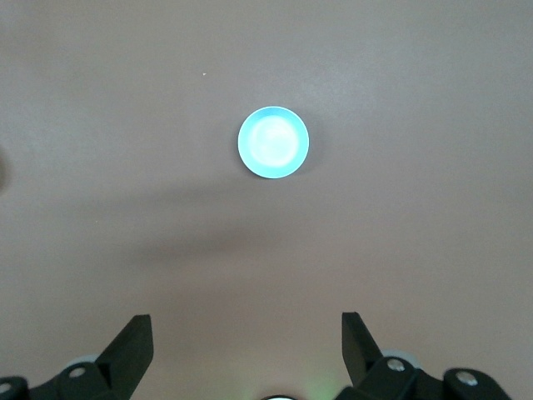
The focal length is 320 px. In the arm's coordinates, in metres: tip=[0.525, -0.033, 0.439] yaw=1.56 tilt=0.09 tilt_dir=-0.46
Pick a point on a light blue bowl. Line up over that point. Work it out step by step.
Light blue bowl: at (272, 145)
Spot straight below the gripper: (269, 186)
Error right in the picture ≈ 0.007 m
Error up in the picture ≈ 0.077 m
Picture right, in the arm's axes = (cos(yaw), sin(yaw)) = (cos(1.56), sin(1.56)) = (0.011, 1.000)
Picture up, in the arm's axes = (-sin(yaw), cos(yaw)) = (-1.000, 0.011)
Move = error right · picture right + error up · picture up = 0.007 · (0.011, 1.000) + 0.077 · (-1.000, 0.011) = (-0.077, 0.008) m
Goal = tip + move = (0.525, -0.033) + (-0.077, 0.008) = (0.448, -0.025) m
Length of the move = √((-0.077)² + 0.008²) = 0.077 m
Lined up before the move (within 0.02 m)? 0.077 ≥ 0.02, so no
